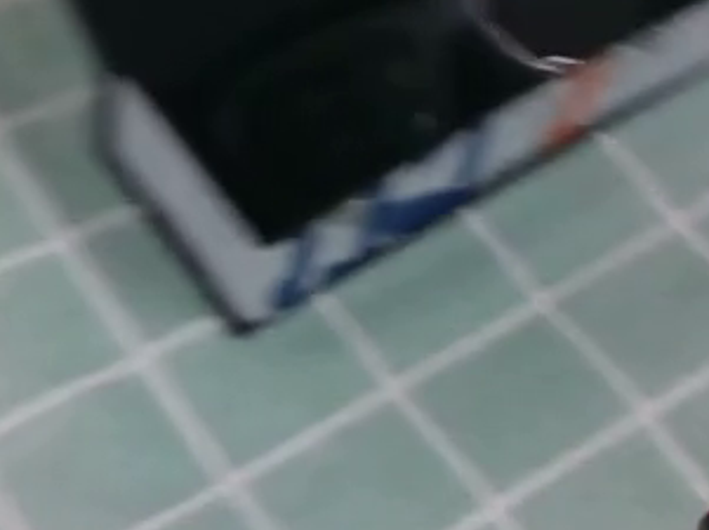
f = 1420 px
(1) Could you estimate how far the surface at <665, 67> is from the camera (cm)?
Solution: 38.3
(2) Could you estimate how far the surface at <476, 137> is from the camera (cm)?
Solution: 36.1
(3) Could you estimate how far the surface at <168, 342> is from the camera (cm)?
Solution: 34.5
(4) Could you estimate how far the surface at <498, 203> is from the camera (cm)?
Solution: 38.0
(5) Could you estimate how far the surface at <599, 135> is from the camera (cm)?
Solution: 39.6
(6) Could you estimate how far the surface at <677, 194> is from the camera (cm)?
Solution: 38.9
